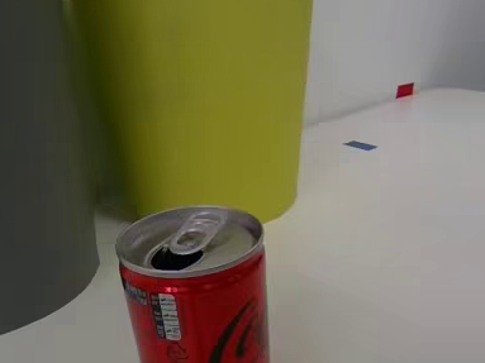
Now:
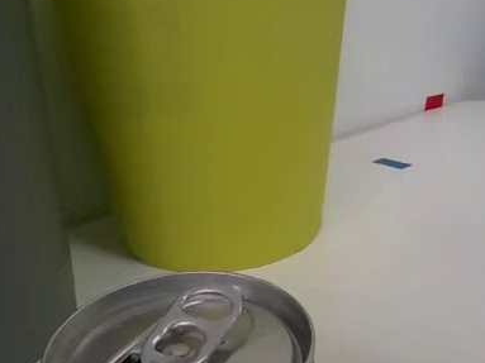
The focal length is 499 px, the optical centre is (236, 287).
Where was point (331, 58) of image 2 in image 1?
[299, 60]
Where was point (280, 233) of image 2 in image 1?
[261, 201]
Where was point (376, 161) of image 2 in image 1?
[346, 143]
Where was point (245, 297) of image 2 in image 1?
[226, 217]
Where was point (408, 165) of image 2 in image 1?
[375, 146]
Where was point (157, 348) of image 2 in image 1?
[178, 242]
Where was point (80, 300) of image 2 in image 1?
[101, 256]
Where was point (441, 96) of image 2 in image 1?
[411, 85]
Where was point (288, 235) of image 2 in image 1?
[267, 204]
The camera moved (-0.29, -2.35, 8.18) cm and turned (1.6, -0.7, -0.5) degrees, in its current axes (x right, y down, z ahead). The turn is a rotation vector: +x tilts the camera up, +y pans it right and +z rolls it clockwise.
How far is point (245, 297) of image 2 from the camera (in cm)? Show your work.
Match in image 1: (226, 217)
Lens distortion: small
Corrected for the turn = (226, 217) rotated by (-1.6, 0.7, 0.5) degrees = (233, 231)
Shift in y = 231 − 297 = -66 px
Pixels from centre = 231 − 287 = -56 px
Depth = (focal length × move down − pixels from centre × move ahead) ÷ shift = (499 × (-2.35) − (-56) × 8.18) ÷ (-66) = (-1172.65 − (-458.08)) ÷ (-66) = -714.57 ÷ (-66) = 10.8 cm
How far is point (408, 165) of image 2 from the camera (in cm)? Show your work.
Match in image 1: (375, 146)
Lens distortion: small
Corrected for the turn = (375, 146) rotated by (-1.6, 0.7, 0.5) degrees = (382, 162)
Shift in x = 382 − 408 = -26 px
Pixels from centre = 382 − 236 = 146 px
Depth = (focal length × move right − pixels from centre × move ahead) ÷ shift = (499 × (-0.29) − 146 × 8.18) ÷ (-26) = (-144.71 − 1194.28) ÷ (-26) = -1338.99 ÷ (-26) = 51.5 cm
